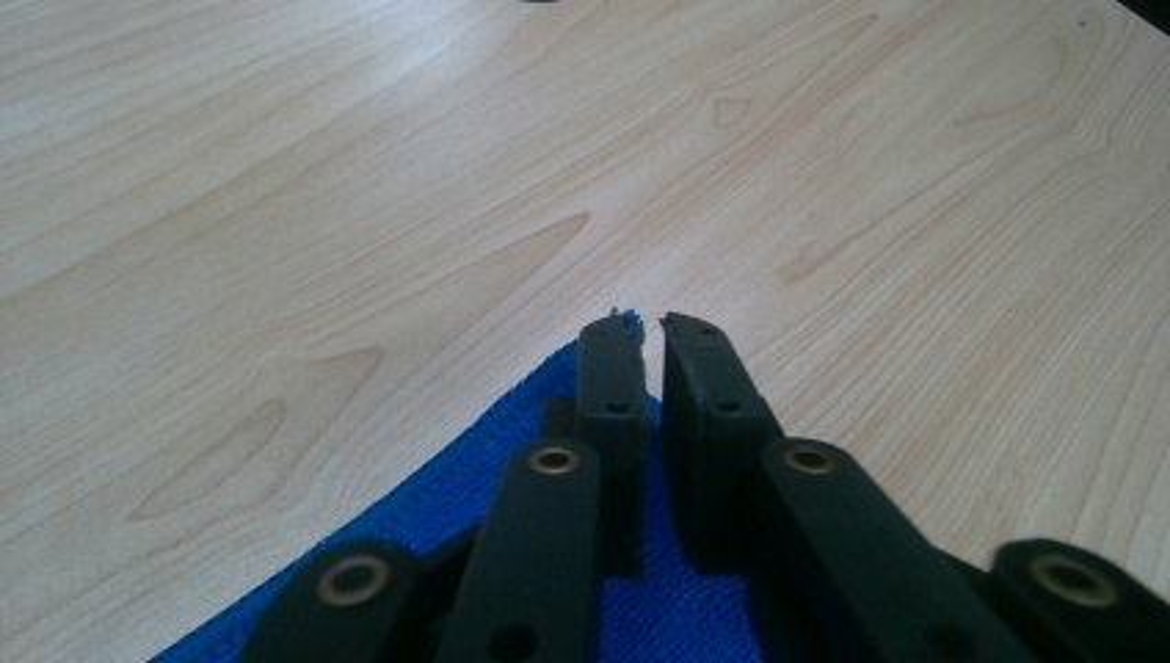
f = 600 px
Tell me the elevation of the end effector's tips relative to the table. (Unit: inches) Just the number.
1.8
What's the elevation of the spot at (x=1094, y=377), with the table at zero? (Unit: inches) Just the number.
0.0
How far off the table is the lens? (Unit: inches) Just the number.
5.7
